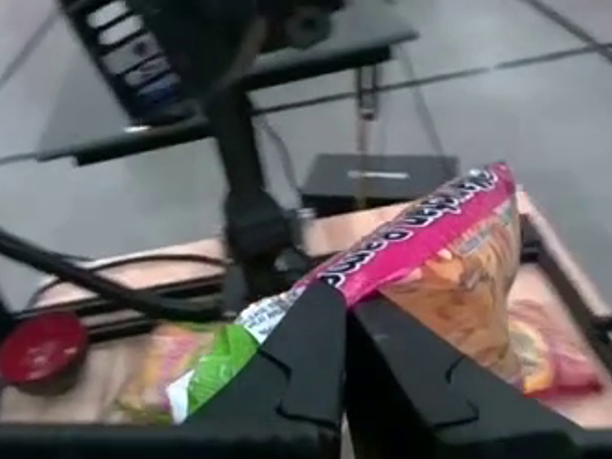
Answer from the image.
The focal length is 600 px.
Does pixel [295, 139] lie beyond 4m of the camera? No.
Let me know the depth of pixel [148, 164]. A rough figure will do. 2.9m.
what is distance of pixel [282, 105] to the camera
A rough figure will do. 3.2m.
Could you work out the distance between pixel [282, 105] and pixel [295, 139]? A rough figure will do. 0.4m.
Find the depth of pixel [26, 148]. A rough figure will do. 3.2m.
What distance is pixel [544, 105] from the camera at? A rough figure will do. 2.9m.
is pixel [23, 172] closer than 1.6m to the camera No.
